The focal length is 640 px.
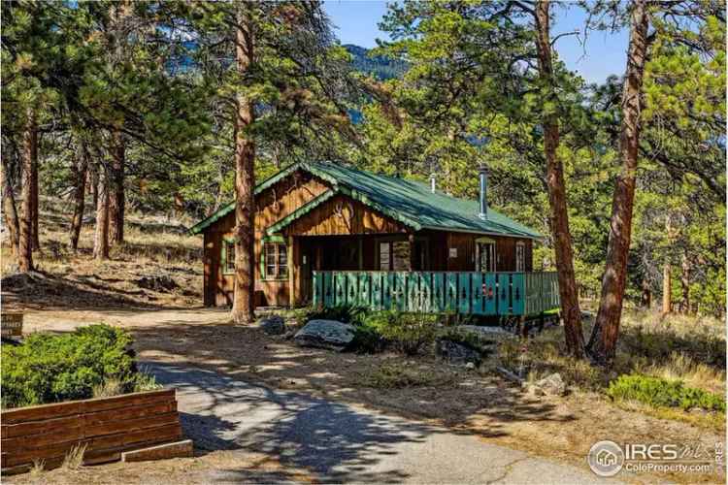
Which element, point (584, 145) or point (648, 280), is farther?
point (648, 280)

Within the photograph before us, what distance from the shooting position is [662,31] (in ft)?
42.6

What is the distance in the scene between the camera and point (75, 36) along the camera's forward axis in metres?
10.2

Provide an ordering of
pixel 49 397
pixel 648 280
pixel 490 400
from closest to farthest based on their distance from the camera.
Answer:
pixel 49 397 < pixel 490 400 < pixel 648 280

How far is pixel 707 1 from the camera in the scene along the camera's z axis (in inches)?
497

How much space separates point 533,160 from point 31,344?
76.7 ft

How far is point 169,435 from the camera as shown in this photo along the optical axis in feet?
22.8

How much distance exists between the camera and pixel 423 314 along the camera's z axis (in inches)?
691

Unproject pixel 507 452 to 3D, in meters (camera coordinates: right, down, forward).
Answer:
(1.77, 2.59, 7.88)

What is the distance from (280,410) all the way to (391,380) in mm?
2726

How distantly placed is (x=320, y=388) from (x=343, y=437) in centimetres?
271

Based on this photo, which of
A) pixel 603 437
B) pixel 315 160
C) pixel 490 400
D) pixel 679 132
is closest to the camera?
pixel 603 437

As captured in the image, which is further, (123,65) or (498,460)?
(123,65)

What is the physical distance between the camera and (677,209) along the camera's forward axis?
20.5 m

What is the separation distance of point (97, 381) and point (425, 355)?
8.26 metres

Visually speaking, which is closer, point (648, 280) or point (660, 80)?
point (660, 80)

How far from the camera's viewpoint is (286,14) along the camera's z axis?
56.3 ft

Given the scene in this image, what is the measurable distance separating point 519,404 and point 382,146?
27.8m

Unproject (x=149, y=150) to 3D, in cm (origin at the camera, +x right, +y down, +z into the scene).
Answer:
(-450, -193, 1343)

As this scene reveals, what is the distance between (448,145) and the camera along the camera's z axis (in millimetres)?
30719

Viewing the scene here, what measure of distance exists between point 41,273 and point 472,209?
55.5ft

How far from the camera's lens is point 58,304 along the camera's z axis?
2014cm

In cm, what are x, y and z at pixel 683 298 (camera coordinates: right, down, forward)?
(1853, 323, 3703)
